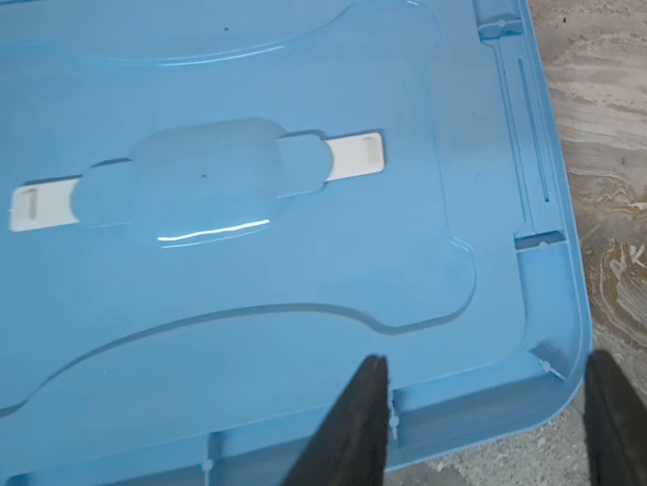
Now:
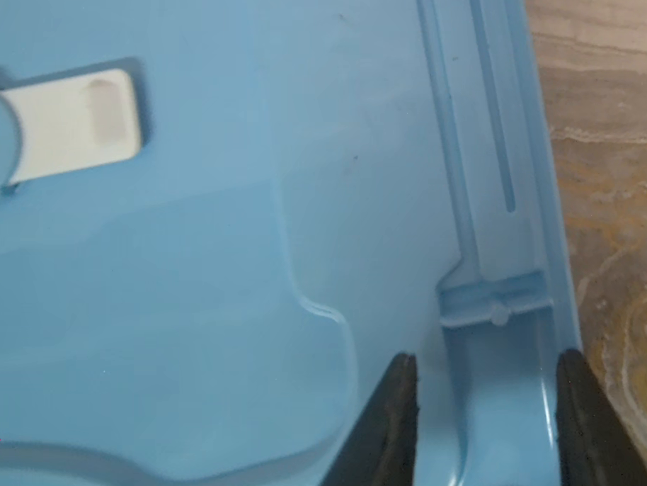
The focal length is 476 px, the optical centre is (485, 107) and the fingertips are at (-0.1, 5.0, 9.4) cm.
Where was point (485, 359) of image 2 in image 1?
[536, 273]
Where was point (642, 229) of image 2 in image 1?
[606, 216]
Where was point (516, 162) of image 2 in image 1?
[550, 180]
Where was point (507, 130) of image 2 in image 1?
[545, 166]
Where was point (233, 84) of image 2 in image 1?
[425, 141]
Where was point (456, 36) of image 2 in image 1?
[522, 123]
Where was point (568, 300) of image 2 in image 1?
[576, 246]
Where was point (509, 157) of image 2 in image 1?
[546, 178]
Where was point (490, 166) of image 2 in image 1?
[537, 182]
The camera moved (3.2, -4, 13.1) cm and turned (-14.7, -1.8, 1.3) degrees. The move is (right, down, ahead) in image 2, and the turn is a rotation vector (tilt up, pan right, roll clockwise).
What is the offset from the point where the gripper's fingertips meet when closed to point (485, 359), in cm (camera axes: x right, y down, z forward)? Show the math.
Match in image 1: (536, 273)
Lens distortion: small
With the camera's turn undone = (536, 273) rotated by (14.7, 1.8, -1.3) degrees = (550, 144)
Parallax in y = 144 - 359 = -215 px
Pixels from centre = 144 - 107 = 37 px
Depth = (focal length · move down - pixels from centre · move ahead) / parallax = (476 · (-4) - 37 · 13.1) / (-215) = (-1904 - 484.7) / (-215) = -2388.7 / (-215) = 11.1 cm
Right of the camera ≈ 0.0 cm
Down from the camera ≈ 5.5 cm
From the fingertips = (right, down, depth) - fingertips = (0.0, 5.5, 11.1) - (-0.1, 5.0, 9.4) = (0.1, 0.5, 1.7) cm
Between the fingers? maybe
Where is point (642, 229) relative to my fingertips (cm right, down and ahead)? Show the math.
Match in image 1: (606, 216)
Lens distortion: small
With the camera's turn undone = (606, 216) rotated by (14.7, 1.8, -1.3) degrees = (620, 90)
Parallax in y = 90 - 229 = -139 px
Pixels from centre = 90 - 107 = -17 px
Depth = (focal length · move down - pixels from centre · move ahead) / parallax = (476 · (-4) - (-17) · 13.1) / (-139) = (-1904 - (-222.7)) / (-139) = -1681.3 / (-139) = 12.1 cm
Right of the camera ≈ 4.0 cm
Down from the camera ≈ 2.9 cm
From the fingertips = (right, down, depth) - fingertips = (4.0, 2.9, 12.1) - (-0.1, 5.0, 9.4) = (4.1, -2.1, 2.7) cm
Between the fingers? no
